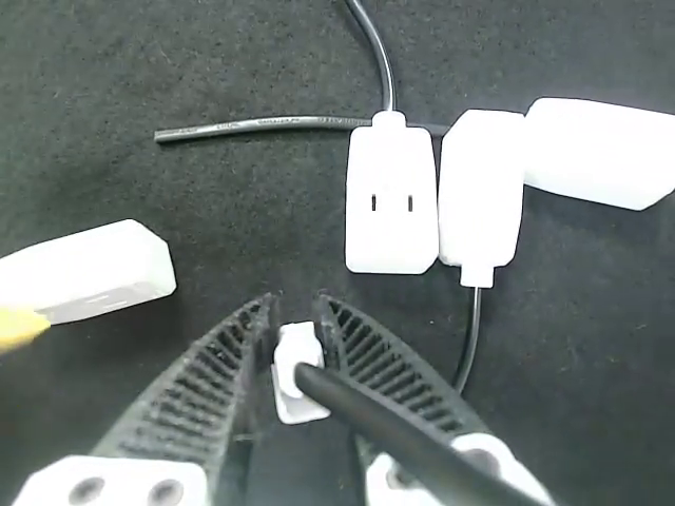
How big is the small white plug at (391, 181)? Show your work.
True size ≈ 5.8 cm
Edge pixels: (391, 112), (391, 273)
Size in pixels = 273 − 112 = 161 px
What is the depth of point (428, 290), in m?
0.171
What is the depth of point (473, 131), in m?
0.152
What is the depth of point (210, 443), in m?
0.082
